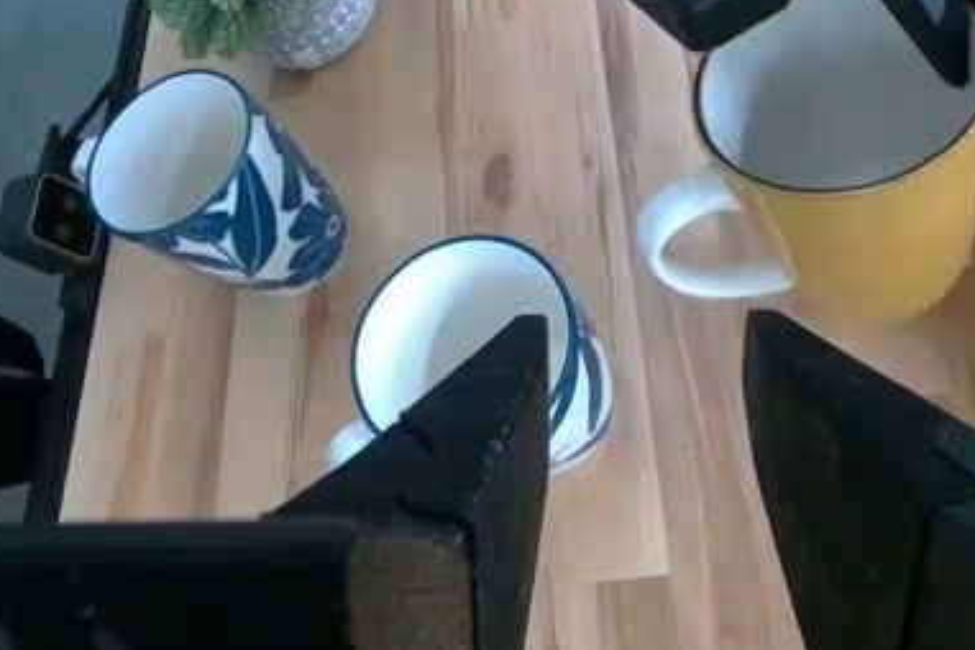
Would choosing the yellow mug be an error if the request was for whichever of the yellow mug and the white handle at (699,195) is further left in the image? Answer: yes
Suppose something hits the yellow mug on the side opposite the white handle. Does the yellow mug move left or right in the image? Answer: left
